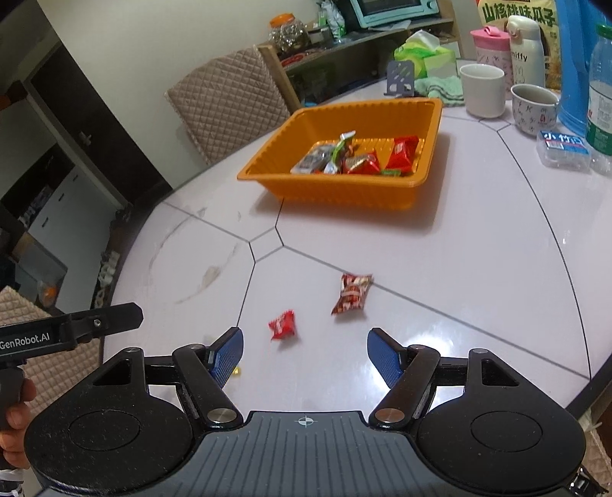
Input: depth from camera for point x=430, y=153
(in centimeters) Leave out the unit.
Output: 28.8
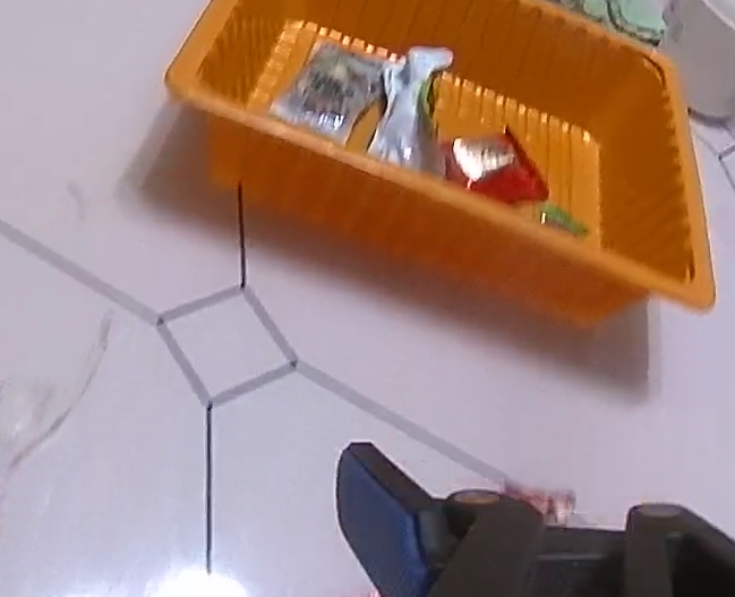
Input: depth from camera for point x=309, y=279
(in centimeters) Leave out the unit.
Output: 40.2
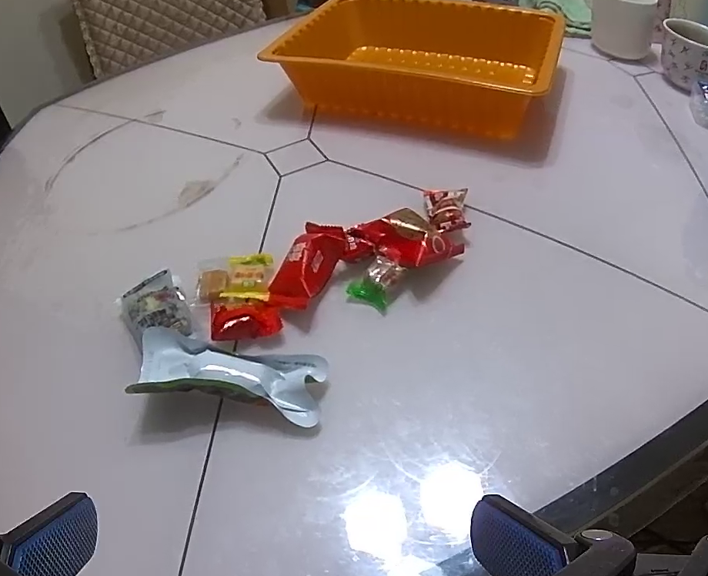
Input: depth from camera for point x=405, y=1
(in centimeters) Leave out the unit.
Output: 63.0
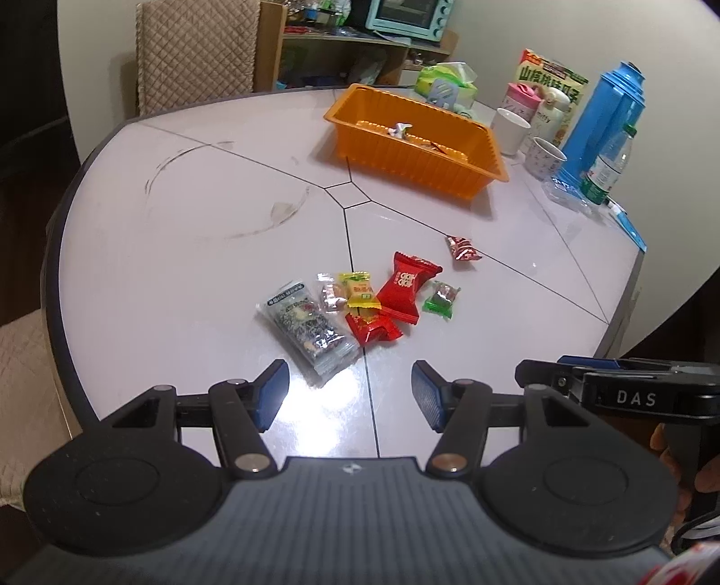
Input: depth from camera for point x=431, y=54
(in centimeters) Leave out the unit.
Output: 132.8
